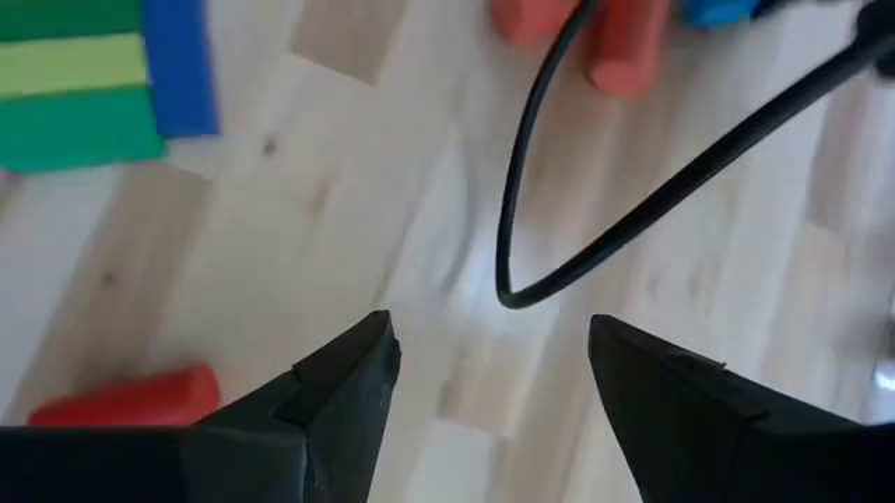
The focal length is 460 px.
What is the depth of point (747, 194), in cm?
26.8
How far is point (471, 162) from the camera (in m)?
0.239
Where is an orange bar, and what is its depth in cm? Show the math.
Pixel: (610, 77)
Edge pixels: (599, 37), (660, 52)
Span in pixels = sqrt((660 - 599)^2 + (52 - 37)^2) = 63 px
Real span ≈ 3.3 cm
Distance from the camera = focal length * real span / span in pixels = 460 * 3.3 / 63 = 24.1 cm
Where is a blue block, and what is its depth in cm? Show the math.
Pixel: (178, 50)
Edge pixels: (150, 70), (209, 63)
Span in pixels = sqrt((209 - 150)^2 + (70 - 63)^2) = 59 px
Real span ≈ 2.5 cm
Distance from the camera = focal length * real span / span in pixels = 460 * 2.5 / 59 = 19.5 cm
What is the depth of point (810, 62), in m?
0.285
